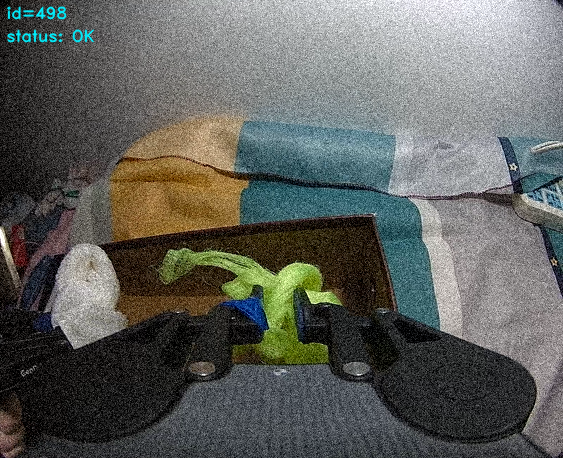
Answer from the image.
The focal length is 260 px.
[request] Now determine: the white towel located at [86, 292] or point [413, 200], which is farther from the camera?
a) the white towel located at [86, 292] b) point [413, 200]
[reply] b
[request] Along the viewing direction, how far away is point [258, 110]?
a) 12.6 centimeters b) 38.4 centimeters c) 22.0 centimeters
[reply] b
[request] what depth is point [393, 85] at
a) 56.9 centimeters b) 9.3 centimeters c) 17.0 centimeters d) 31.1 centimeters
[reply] d
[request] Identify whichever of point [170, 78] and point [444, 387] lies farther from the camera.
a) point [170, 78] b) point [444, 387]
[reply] a
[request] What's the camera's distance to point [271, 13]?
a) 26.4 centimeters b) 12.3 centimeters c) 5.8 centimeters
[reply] a
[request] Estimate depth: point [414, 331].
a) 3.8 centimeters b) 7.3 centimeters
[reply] b
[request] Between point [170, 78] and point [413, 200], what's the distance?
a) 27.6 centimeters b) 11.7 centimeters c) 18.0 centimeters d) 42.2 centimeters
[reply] d
